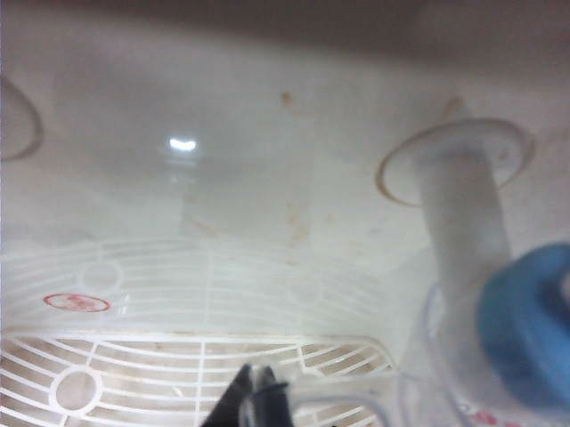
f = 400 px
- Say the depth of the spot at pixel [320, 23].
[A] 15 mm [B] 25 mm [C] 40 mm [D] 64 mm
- [D] 64 mm
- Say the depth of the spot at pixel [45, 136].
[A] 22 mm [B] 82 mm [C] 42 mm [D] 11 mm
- [B] 82 mm
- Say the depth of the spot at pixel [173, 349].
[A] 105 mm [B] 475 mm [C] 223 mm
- [C] 223 mm
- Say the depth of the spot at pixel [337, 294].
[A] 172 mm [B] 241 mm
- [A] 172 mm
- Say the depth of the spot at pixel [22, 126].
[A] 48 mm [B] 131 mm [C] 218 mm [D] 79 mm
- [D] 79 mm
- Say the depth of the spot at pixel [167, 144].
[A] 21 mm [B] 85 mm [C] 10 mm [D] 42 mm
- [B] 85 mm
